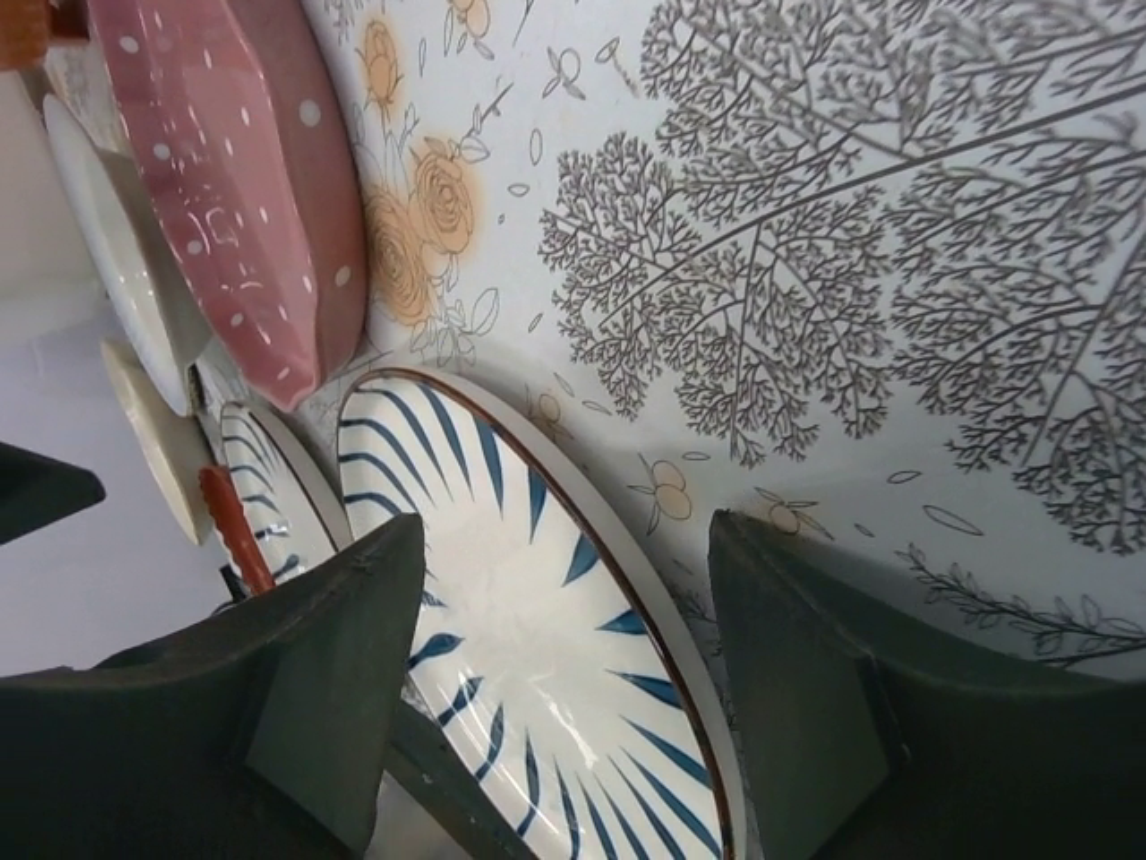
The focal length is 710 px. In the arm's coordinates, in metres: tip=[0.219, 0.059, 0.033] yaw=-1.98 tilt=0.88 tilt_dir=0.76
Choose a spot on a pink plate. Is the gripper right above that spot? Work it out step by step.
Pink plate: pixel (224, 94)
Spot straight below the gripper: (594, 512)
Gap right in the image ≈ -0.201 m
Gap up in the image ≈ 0.066 m
Image right, in the arm's axes = (cos(yaw), sin(yaw)) = (cos(-1.98), sin(-1.98)) = (-0.398, -0.917)
Image up, in the arm's axes = (-sin(yaw), cos(yaw)) = (0.917, -0.398)
Move = gap right * image right + gap up * image up = -0.201 * (-0.398, -0.917) + 0.066 * (0.917, -0.398) = (0.141, 0.158) m
New position = tip + move = (0.219, 0.059) + (0.141, 0.158) = (0.360, 0.217) m
Distance to move = sqrt(0.141^2 + 0.158^2) = 0.212 m
Lined up (within 0.02 m)? 0.212 >= 0.02, so no
